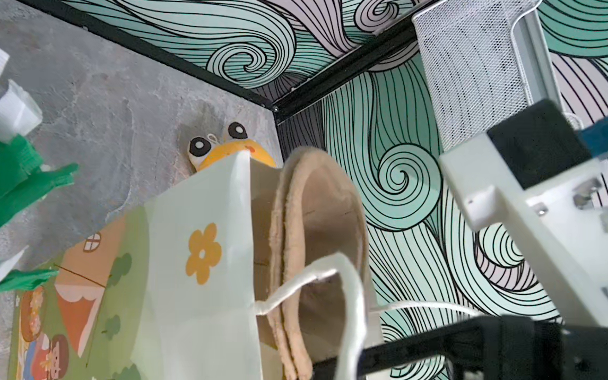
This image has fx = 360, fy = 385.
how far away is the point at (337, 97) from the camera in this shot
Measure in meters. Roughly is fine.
0.74
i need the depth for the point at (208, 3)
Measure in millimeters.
519
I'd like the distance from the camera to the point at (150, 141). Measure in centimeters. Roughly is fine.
45
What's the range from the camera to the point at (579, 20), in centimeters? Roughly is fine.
55
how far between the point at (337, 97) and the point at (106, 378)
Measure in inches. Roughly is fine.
25
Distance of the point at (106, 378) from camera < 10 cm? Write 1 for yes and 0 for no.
0
